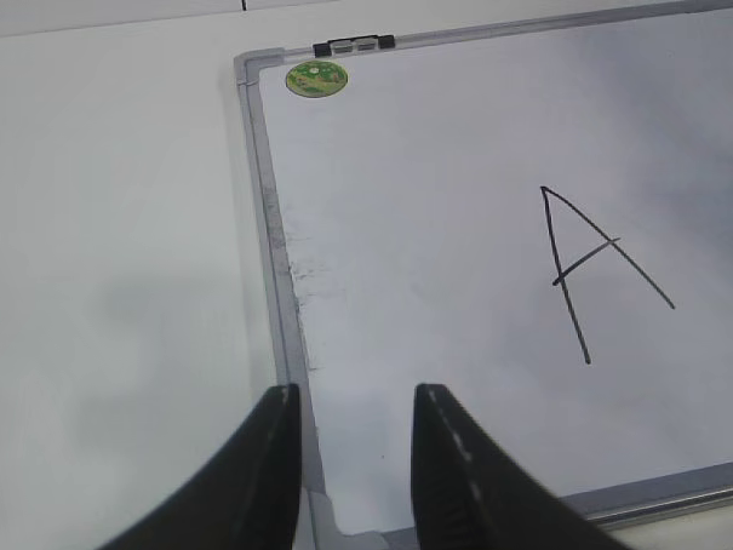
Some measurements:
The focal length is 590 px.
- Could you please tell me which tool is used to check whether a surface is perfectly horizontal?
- A spirit level.
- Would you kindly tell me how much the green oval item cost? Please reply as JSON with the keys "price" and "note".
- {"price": null, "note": "Sorry, the price can't be told from the photo."}
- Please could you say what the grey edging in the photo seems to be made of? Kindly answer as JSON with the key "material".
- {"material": "metal or plastic"}
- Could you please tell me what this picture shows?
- The picture shows a grey-framed whiteboard with a large letter A drawn on it in dark lines and a small green oval near its top left corner, with two dark gripper fingers reaching in from the bottom.
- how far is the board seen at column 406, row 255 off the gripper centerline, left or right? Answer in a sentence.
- Laterally, the board seen at column 406, row 255 lies away from the gripper tips by 1.4 inches right.
